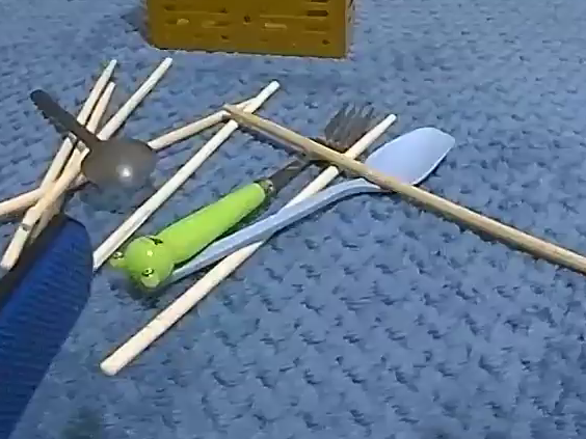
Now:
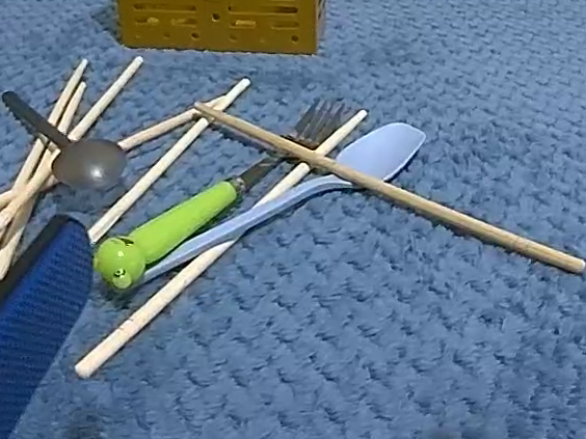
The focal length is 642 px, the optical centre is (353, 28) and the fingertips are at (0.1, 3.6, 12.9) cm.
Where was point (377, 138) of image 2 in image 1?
[406, 143]
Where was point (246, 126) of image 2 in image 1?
[276, 128]
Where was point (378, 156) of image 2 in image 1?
[407, 160]
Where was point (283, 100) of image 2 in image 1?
[313, 103]
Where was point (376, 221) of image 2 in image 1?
[405, 225]
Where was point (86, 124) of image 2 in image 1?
[115, 123]
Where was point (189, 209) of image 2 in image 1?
[218, 210]
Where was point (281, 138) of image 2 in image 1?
[310, 141]
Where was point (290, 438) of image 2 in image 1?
out of view
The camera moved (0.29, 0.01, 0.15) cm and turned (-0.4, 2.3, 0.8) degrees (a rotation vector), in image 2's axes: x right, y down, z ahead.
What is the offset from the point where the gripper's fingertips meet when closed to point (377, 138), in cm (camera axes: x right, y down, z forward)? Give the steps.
In image 1: (406, 143)
Lens distortion: small
Without the rotation = (406, 143) rotated by (0.4, -2.3, -0.8) degrees = (382, 138)
Shift in x = 382 - 377 = 5 px, too small to triangulate
Depth: about 32.9 cm
Right of the camera = (x - centre x) * depth / focal length = (377 - 353) * 32.9 / 642 = 1.2 cm
Down from the camera = (y - centre y) * depth / focal length = (138 - 28) * 32.9 / 642 = 5.6 cm
From the fingertips = (right, down, depth) - fingertips = (1.2, 5.6, 32.9) - (0.1, 3.6, 12.9) = (1.1, 2.0, 20.0) cm
Between the fingers? no
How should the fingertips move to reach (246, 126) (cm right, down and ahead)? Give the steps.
In image 1: (276, 128)
Lens distortion: small
Without the rotation = (276, 128) rotated by (0.4, -2.3, -0.8) degrees = (251, 125)
Shift in x = 251 - 246 = 5 px, too small to triangulate
Depth: about 33.5 cm
Right of the camera = (x - centre x) * depth / focal length = (246 - 353) * 33.5 / 642 = -5.6 cm
Down from the camera = (y - centre y) * depth / focal length = (126 - 28) * 33.5 / 642 = 5.1 cm
From the fingertips = (right, down, depth) - fingertips = (-5.6, 5.1, 33.5) - (0.1, 3.6, 12.9) = (-5.7, 1.5, 20.6) cm
Between the fingers? no
